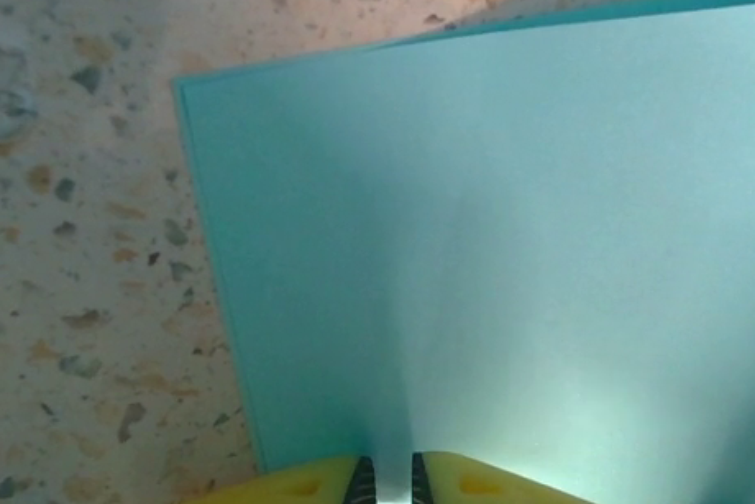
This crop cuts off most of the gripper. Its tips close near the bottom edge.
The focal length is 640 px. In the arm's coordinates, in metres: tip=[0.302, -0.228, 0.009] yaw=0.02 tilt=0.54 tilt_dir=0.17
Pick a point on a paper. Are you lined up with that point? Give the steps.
Paper: at (542, 265)
Where the gripper would land: (386, 481)
Offset right in the image ≈ 0.025 m
Offset up in the image ≈ 0.030 m
Image right, in the arm's axes = (cos(yaw), sin(yaw)) = (cos(0.02), sin(0.02)) = (1.000, 0.020)
Image up, in the arm's axes = (-sin(yaw), cos(yaw)) = (-0.020, 1.000)
Move = offset right * image right + offset up * image up = 0.025 * (1.000, 0.020) + 0.030 * (-0.020, 1.000) = (0.024, 0.030) m
Target = tip + move = (0.302, -0.228) + (0.024, 0.030) = (0.326, -0.198) m
Distance to move = sqrt(0.024^2 + 0.030^2) = 0.038 m
Lined up (within 0.02 m)? 0.038 >= 0.02, so no
